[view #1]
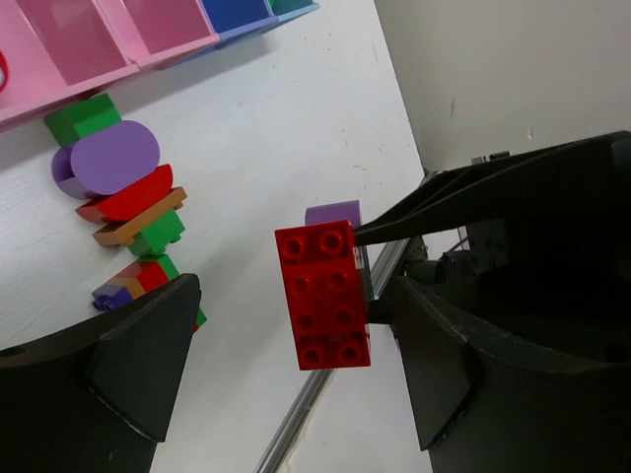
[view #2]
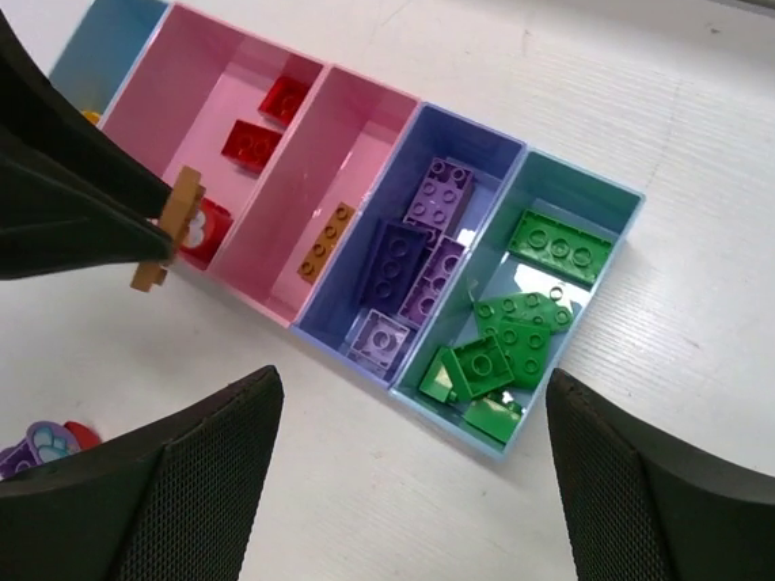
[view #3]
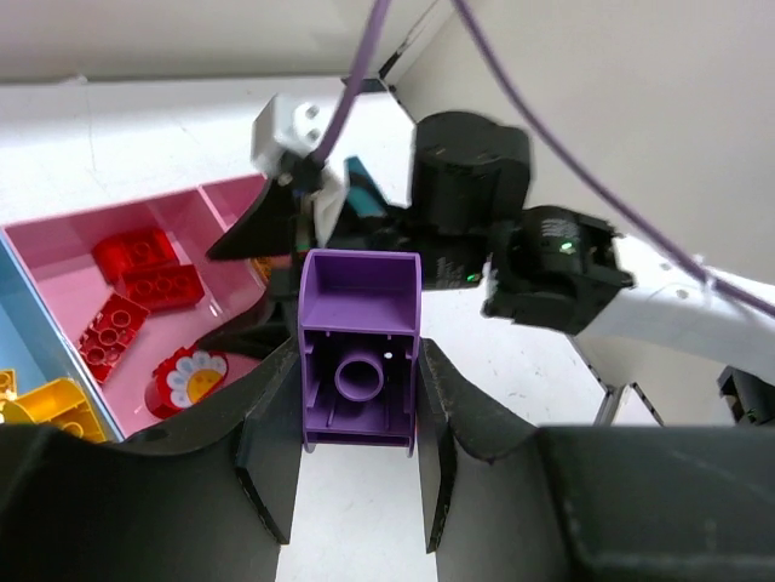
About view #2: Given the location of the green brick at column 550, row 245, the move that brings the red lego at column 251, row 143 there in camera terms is 22.1 cm right, 8.8 cm down and 5.5 cm back.
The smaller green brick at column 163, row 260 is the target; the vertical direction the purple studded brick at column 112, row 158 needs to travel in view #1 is down.
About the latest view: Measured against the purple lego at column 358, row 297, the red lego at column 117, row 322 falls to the left in the image.
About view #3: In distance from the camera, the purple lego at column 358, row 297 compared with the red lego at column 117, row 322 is closer.
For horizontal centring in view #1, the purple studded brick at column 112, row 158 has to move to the right.
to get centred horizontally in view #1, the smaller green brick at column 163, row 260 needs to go right.
